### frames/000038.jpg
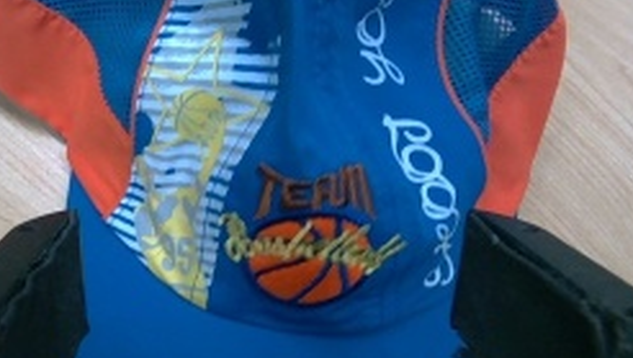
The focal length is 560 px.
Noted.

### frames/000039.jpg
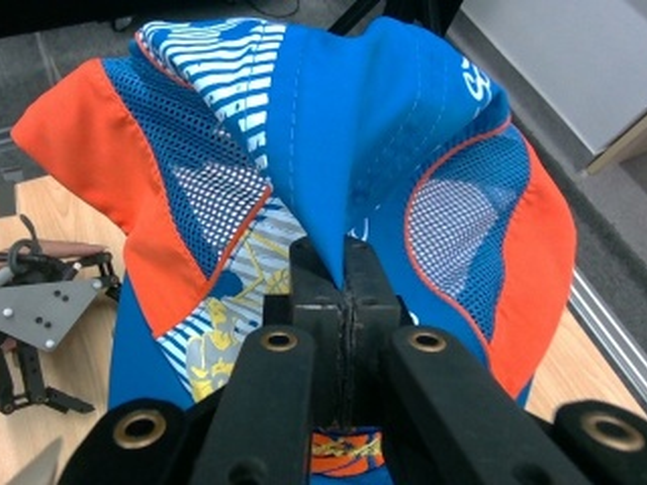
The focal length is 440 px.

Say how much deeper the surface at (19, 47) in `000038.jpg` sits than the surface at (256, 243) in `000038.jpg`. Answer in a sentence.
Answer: Along the depth axis, the surface at (19, 47) in `000038.jpg` lies beyond the surface at (256, 243) in `000038.jpg` by 33 millimetres.
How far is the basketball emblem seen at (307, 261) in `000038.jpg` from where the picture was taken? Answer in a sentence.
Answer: The depth of the basketball emblem seen at (307, 261) in `000038.jpg` is 137 millimetres.
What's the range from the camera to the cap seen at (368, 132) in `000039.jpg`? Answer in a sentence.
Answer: The range from the camera to the cap seen at (368, 132) in `000039.jpg` is 111 millimetres.
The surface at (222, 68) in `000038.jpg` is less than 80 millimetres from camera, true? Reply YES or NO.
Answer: NO
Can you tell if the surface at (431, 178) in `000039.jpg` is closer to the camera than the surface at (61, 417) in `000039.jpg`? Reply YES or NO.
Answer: YES
